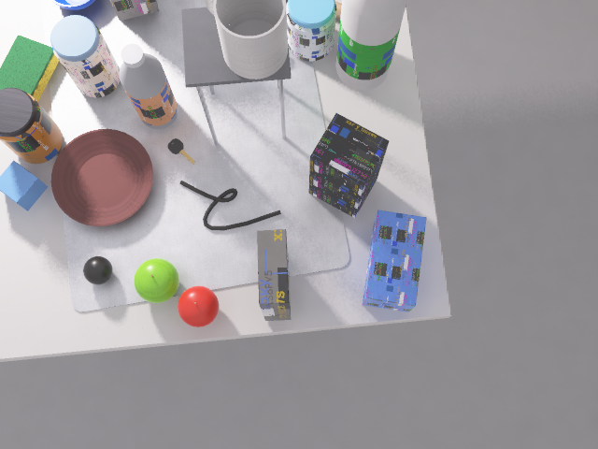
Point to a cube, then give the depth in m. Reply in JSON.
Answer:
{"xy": [21, 185], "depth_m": 1.155}

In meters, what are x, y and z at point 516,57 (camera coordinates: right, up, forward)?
(0.641, 0.492, 2.262)

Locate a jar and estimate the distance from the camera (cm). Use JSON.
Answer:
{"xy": [85, 55], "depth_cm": 110.6}

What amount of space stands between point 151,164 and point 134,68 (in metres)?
0.18

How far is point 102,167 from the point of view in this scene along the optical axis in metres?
1.21

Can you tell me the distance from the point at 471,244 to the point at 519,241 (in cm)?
13.5

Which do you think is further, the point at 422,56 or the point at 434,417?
the point at 422,56

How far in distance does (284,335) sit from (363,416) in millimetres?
299

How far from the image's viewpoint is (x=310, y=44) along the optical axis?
119.0cm

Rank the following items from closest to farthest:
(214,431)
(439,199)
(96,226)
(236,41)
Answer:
1. (236,41)
2. (96,226)
3. (214,431)
4. (439,199)

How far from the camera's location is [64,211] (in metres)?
1.17

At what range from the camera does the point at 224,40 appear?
0.91 m

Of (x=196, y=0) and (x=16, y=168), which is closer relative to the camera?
(x=16, y=168)

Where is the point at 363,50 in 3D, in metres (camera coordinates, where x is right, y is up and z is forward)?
(0.094, 0.252, 1.107)

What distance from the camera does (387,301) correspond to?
1091 mm

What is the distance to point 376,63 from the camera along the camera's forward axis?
1150 millimetres

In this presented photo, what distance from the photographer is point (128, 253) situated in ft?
3.86

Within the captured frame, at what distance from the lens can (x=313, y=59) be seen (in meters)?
1.24

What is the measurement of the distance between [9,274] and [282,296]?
1.523 ft
